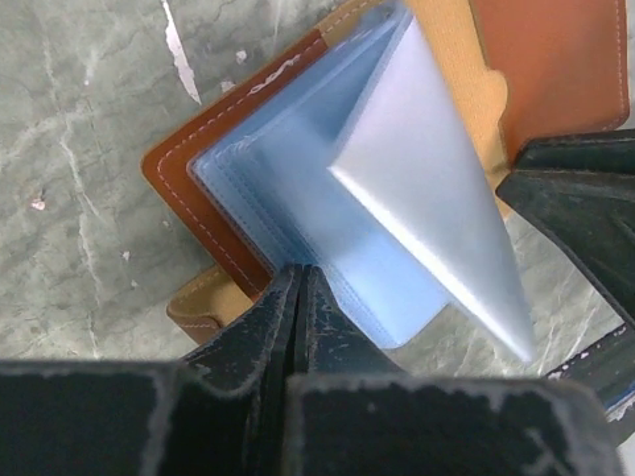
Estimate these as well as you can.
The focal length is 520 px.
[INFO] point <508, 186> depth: 17.1 cm.
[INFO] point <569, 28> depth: 17.0 cm.
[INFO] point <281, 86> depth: 13.3 cm.
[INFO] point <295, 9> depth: 13.0 cm.
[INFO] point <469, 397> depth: 3.4 cm.
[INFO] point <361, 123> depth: 11.6 cm.
